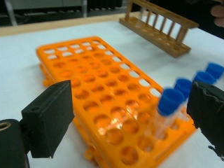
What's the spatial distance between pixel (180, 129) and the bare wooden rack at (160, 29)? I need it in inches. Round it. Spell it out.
Fourteen inches
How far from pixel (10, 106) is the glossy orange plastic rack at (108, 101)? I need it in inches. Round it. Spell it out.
Six inches
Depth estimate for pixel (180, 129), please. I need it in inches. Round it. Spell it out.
Seven inches
